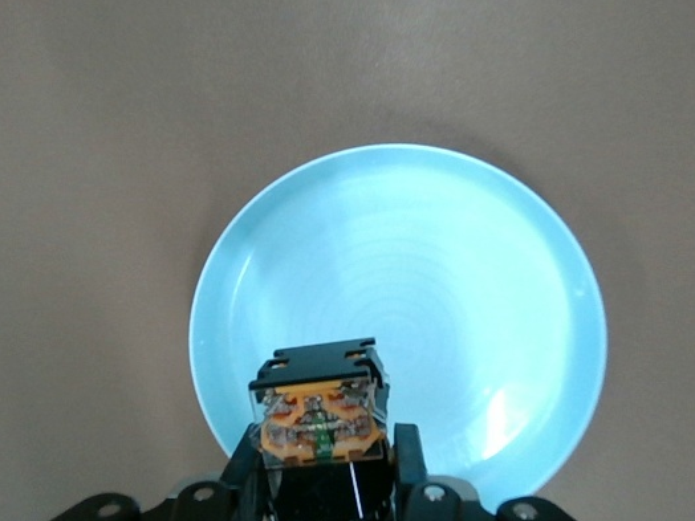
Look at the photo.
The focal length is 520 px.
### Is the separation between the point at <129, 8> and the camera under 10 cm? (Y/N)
N.

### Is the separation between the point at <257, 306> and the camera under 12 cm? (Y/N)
N.

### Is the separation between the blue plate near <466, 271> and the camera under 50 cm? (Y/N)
Y.

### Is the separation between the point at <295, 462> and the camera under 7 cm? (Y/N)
N.

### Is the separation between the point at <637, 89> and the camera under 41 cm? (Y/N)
Y.

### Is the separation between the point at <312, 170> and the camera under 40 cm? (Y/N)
Y.

